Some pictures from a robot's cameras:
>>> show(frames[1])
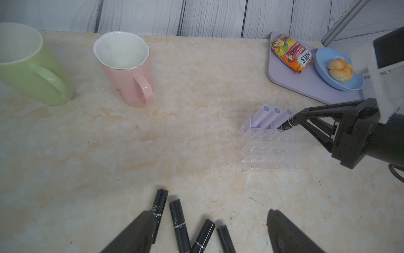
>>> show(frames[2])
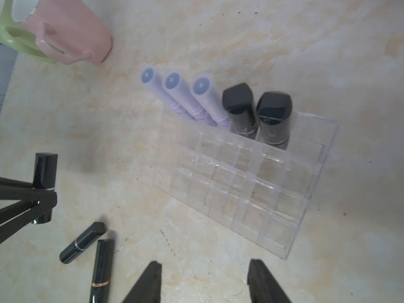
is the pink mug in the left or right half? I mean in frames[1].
Left.
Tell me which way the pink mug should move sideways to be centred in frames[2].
Right.
